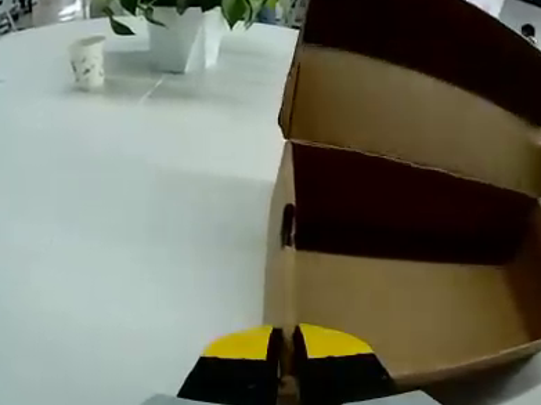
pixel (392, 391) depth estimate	0.061 m
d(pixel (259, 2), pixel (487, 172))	0.420 m
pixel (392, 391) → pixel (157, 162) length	0.304 m
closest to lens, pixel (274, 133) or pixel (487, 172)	pixel (487, 172)
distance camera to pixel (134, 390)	0.148 m
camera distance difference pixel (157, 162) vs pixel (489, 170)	0.074 m
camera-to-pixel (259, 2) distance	0.401 m
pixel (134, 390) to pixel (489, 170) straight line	0.353 m
